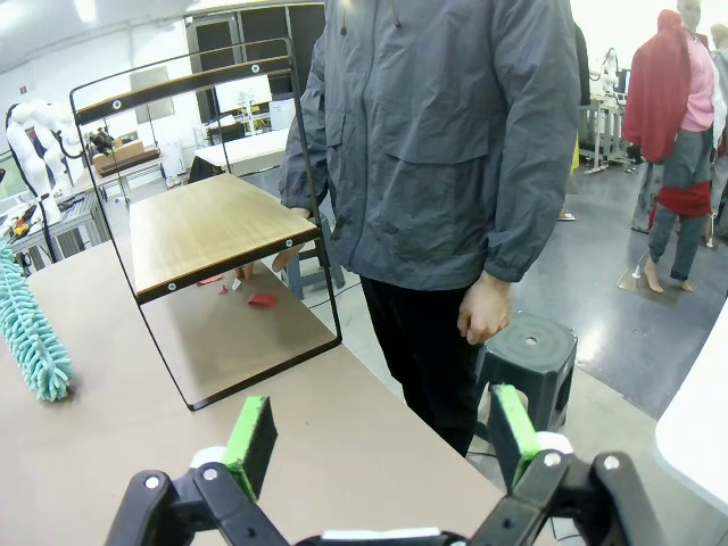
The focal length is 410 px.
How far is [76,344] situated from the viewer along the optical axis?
0.653m

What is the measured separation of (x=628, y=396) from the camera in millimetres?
1299

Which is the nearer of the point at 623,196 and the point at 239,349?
the point at 239,349

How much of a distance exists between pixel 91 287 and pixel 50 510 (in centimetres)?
69.2

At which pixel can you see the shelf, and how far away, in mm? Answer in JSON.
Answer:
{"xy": [216, 229], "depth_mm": 505}

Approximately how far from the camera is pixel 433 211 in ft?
1.849

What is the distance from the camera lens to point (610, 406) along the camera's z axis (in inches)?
49.98

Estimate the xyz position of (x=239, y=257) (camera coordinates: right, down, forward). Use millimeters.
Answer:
(-122, -29, 419)

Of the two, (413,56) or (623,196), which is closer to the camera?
(413,56)

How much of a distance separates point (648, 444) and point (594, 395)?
30.7cm

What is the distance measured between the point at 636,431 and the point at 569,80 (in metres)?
1.261

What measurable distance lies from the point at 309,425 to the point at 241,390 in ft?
0.376

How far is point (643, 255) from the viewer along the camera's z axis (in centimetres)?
209.8

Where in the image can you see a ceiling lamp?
(84,10)

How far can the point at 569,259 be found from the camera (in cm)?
223.7

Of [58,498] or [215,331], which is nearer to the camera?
[58,498]

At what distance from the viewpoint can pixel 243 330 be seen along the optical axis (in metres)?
0.593

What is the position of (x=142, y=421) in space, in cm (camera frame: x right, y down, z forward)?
(-26.5, 16.8, 44.8)

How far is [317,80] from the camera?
2.387ft
